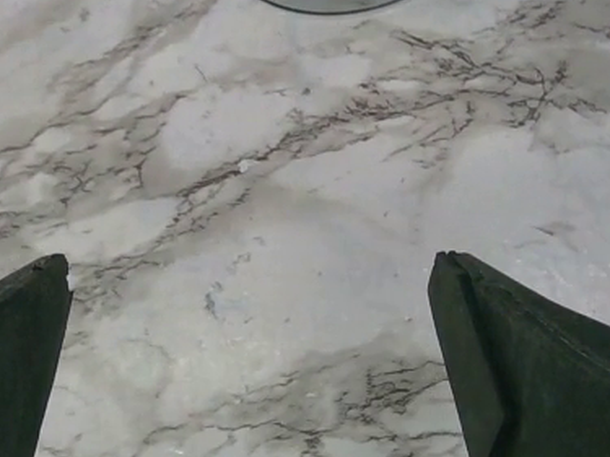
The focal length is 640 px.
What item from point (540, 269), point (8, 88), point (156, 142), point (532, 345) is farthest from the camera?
point (8, 88)

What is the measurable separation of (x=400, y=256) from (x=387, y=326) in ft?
0.10

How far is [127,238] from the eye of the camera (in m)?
0.30

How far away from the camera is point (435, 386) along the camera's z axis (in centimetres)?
25.7

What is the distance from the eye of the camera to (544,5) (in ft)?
0.94

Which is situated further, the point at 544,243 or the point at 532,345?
the point at 544,243

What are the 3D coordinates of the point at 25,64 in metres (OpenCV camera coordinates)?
(-0.154, -0.090, 0.338)

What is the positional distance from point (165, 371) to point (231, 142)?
0.11 metres

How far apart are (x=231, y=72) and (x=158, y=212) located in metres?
0.08

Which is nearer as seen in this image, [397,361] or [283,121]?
[397,361]

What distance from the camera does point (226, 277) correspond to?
285mm

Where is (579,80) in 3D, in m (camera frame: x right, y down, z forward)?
(0.119, -0.064, 0.276)

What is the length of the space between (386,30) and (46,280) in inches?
8.55

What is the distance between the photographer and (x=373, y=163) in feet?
0.93

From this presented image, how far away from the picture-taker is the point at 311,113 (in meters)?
0.30

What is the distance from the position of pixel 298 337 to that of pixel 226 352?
1.26 inches

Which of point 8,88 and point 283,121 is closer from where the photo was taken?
point 283,121

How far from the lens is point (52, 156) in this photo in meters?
0.32

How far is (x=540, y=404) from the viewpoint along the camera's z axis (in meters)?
0.10

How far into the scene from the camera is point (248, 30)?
1.033ft

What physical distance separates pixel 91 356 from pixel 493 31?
23.5 centimetres

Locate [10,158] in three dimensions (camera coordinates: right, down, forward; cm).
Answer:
(-15.4, -3.7, 32.4)

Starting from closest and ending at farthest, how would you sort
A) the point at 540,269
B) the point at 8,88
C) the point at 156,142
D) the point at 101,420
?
the point at 540,269
the point at 101,420
the point at 156,142
the point at 8,88
